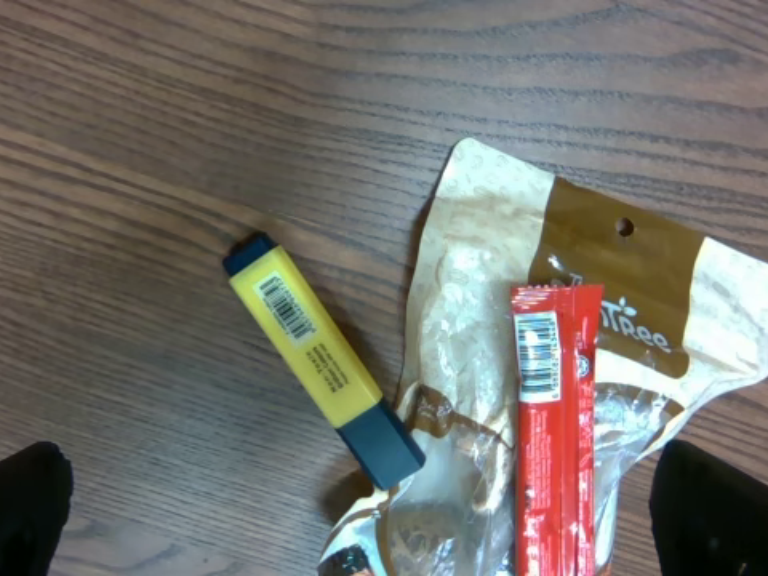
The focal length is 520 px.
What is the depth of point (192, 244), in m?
0.216
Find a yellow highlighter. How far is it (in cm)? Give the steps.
Location: (269, 285)
Endpoints: (243, 245), (403, 479)
Span in pixels = sqrt((403 - 243)^2 + (479 - 245)^2) = 283 px
True span: about 11.6 cm
Depth = focal length * true span / span in pixels = 520 * 11.6 / 283 = 21.3 cm
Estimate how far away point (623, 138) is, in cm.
21.1
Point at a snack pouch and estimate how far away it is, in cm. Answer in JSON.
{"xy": [522, 229], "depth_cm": 20.2}
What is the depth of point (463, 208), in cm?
20.5
